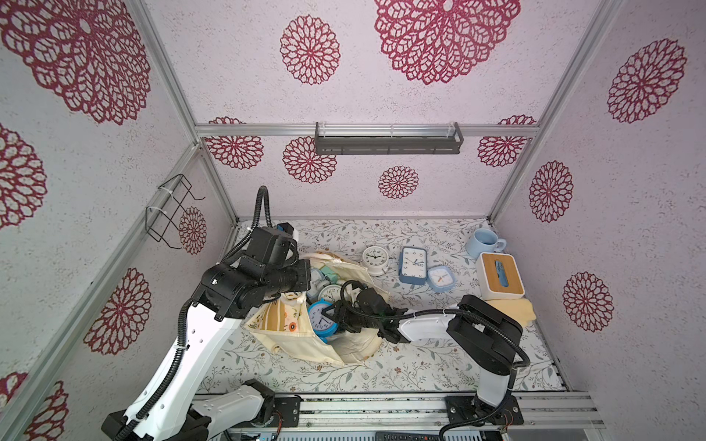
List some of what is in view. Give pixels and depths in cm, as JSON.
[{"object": "white round alarm clock", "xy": [377, 257], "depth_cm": 105.0}, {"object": "white wooden tissue box", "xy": [493, 275], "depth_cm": 97.8}]
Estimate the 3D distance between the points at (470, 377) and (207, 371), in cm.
74.2
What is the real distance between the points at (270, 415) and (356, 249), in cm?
63.6
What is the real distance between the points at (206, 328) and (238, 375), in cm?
52.9
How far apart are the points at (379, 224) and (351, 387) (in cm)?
67.0
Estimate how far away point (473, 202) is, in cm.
123.3
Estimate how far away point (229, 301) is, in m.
0.39
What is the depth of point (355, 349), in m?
0.82
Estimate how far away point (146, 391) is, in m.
0.38
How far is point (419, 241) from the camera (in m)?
1.16
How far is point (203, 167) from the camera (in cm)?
102.7
